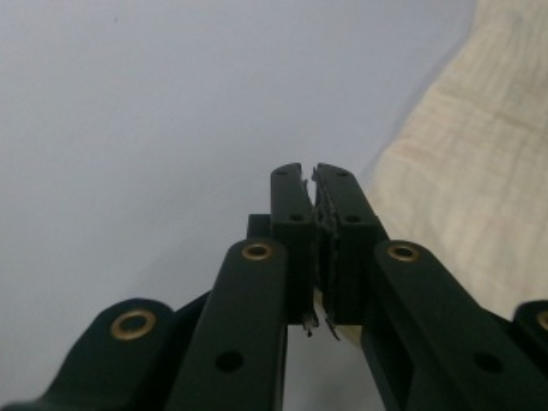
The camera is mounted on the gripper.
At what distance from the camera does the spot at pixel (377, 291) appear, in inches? Somewhere near 2.9 inches.
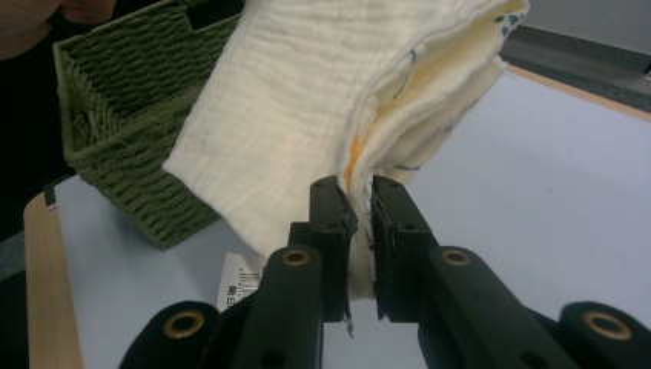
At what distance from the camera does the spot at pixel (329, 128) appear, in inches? Somewhere near 5.8 inches.
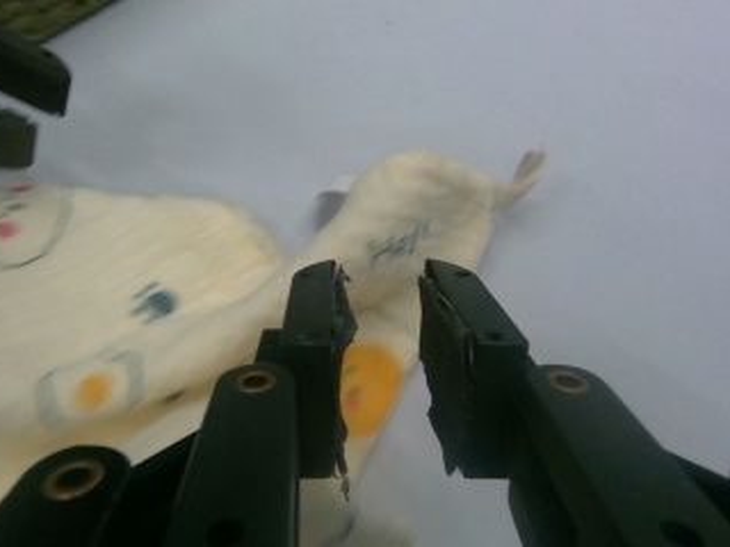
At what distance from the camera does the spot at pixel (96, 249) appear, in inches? Somewhere near 7.6 inches.
